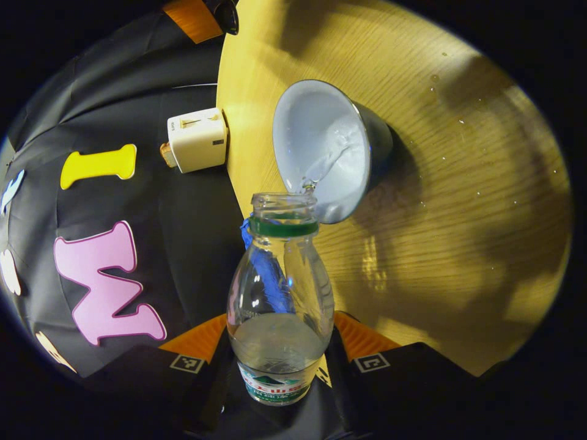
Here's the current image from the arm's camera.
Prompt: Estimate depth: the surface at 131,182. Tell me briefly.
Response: Around 44 cm.

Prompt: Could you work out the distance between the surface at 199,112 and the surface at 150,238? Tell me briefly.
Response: roughly 41 cm

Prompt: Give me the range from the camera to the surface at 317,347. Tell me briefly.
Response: 8 cm, roughly.

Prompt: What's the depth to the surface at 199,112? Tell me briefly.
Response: It's about 42 cm away.

